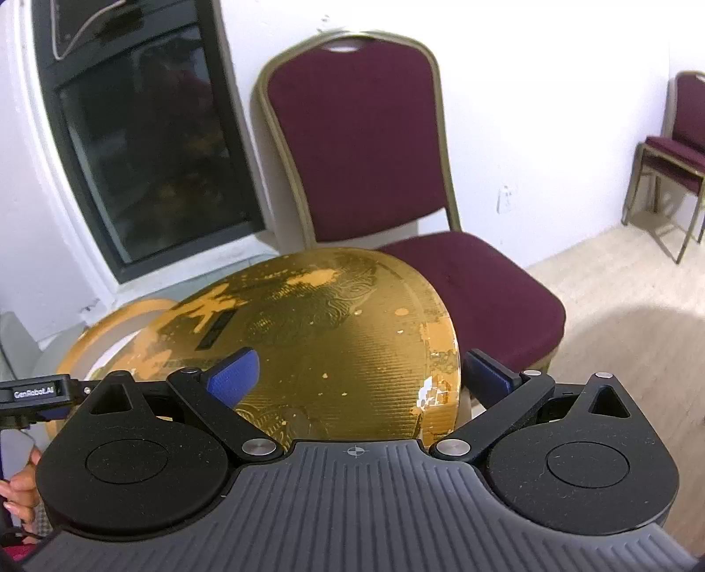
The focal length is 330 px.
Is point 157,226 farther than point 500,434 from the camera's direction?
Yes

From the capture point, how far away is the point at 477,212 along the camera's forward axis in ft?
3.343

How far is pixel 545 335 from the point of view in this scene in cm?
51.9

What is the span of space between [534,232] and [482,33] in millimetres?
791

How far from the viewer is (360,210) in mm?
703

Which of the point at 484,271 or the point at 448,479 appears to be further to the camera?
the point at 484,271

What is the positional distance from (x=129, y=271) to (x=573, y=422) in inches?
39.76

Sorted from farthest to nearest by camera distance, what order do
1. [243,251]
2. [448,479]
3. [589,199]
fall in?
[589,199], [243,251], [448,479]

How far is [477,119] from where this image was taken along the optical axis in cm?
82.7

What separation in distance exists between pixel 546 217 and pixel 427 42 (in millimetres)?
835

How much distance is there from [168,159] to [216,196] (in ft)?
0.558

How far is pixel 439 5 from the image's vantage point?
0.592 meters

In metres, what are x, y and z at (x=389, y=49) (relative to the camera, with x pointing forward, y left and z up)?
(0.596, -0.063, 0.510)

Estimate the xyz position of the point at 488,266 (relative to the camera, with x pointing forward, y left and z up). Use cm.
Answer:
(66.0, -26.8, 3.0)

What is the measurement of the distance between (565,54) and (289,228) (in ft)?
3.580

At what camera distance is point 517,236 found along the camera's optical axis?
1.148 metres

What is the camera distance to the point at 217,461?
0.051 m

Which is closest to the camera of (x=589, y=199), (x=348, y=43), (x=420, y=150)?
(x=348, y=43)

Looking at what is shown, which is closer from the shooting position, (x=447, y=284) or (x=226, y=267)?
(x=447, y=284)

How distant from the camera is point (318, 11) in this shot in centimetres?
51.8

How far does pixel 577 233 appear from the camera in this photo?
1287 mm

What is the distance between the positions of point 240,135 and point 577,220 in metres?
1.376

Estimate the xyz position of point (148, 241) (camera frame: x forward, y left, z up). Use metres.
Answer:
(0.782, 0.596, 0.110)
